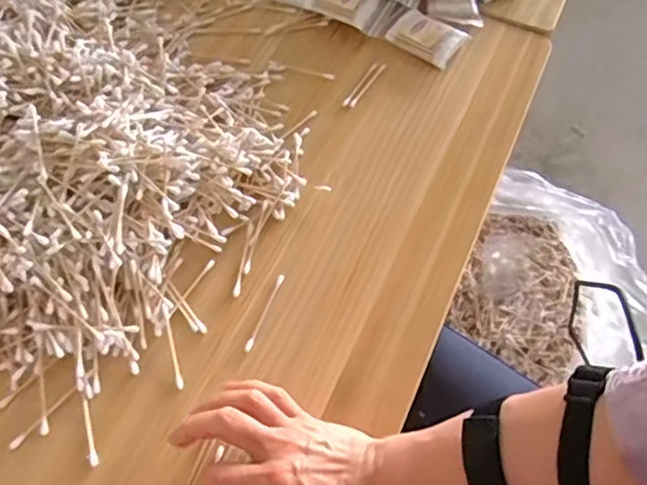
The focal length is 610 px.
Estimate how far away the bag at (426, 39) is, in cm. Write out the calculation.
Opposite edges: (396, 20), (456, 53)
True size ~ 8.0 cm
Apparent size = sqrt((456 - 396)**2 + (53 - 20)**2) = 68 px
Depth = focal length * true size / apparent size = 610 * 8.0 / 68 = 71.8 cm
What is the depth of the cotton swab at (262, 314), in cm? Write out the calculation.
Opposite edges: (283, 274), (245, 353)
True size ~ 7.5 cm
Apparent size = sqrt((283 - 245)**2 + (353 - 274)**2) = 88 px
Depth = focal length * true size / apparent size = 610 * 7.5 / 88 = 52.0 cm
